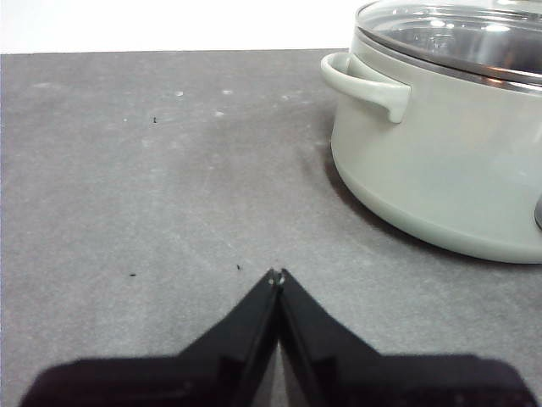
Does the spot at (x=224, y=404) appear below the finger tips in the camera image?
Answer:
Yes.
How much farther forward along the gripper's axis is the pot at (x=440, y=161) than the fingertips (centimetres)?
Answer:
11.8 centimetres.
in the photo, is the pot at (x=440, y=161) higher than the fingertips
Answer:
Yes.
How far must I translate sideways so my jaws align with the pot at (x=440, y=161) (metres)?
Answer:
Right by 0.101 metres.
